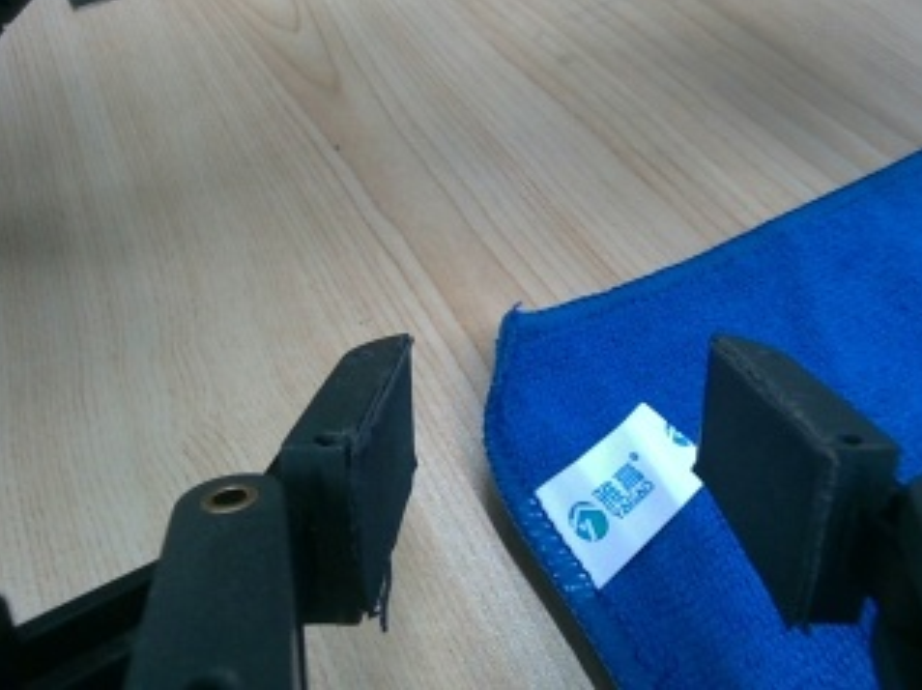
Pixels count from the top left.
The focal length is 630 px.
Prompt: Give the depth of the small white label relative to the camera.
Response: 12.8 centimeters

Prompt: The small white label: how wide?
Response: 2.1 centimeters

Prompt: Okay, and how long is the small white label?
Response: 3.4 centimeters

